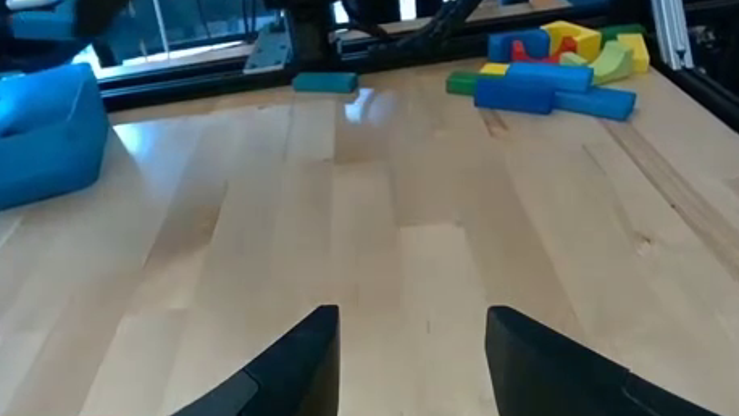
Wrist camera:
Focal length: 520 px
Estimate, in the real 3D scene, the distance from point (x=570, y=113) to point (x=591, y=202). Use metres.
0.138 metres

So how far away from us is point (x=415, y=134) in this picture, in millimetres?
486 millimetres

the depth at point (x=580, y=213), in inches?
14.4 inches

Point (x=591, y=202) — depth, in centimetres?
37.4 centimetres

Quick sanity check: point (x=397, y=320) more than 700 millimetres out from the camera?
no

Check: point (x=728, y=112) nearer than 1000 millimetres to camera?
yes

